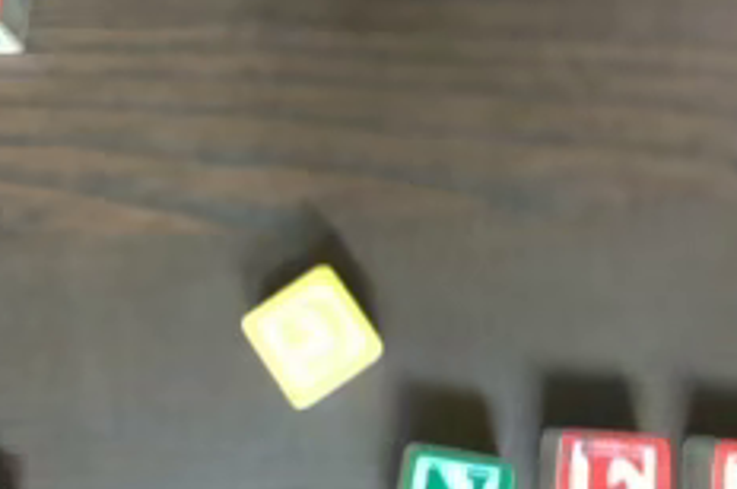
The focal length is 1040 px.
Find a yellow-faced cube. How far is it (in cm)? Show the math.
Position in the image: (312, 334)
Edge pixels: (281, 290), (343, 382)
Size in the image = √((343 - 281)² + (382 - 290)²) = 111 px
Physical size ≈ 3.1 cm
Distance = focal length × physical size / size in the image = 1040 × 3.1 / 111 = 29.0 cm
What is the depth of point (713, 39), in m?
0.333
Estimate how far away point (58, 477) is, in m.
0.316
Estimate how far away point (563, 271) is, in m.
0.322
